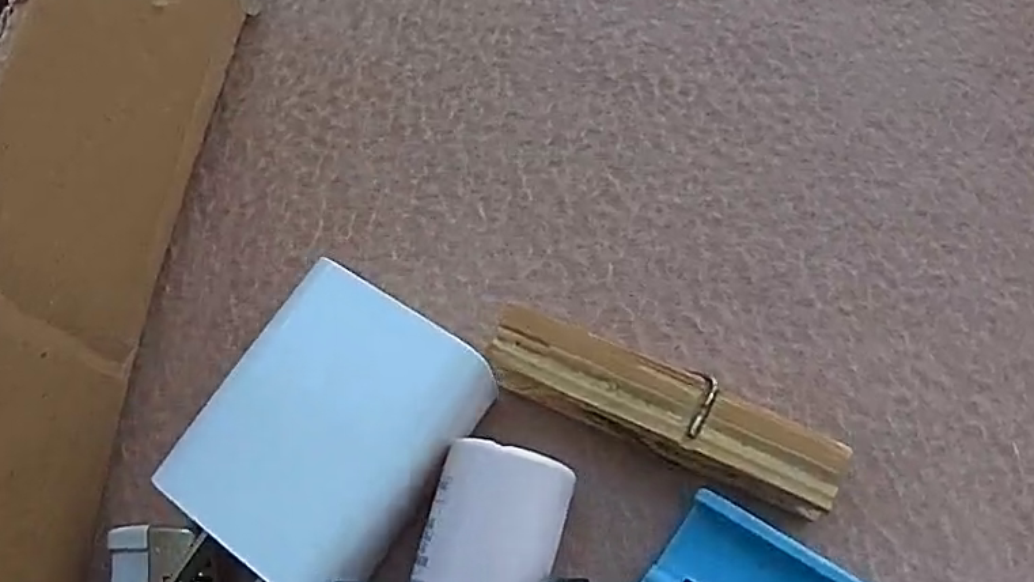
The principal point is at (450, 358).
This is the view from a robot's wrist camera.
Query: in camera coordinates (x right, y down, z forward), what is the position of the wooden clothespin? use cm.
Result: (3.2, 0.3, 12.4)
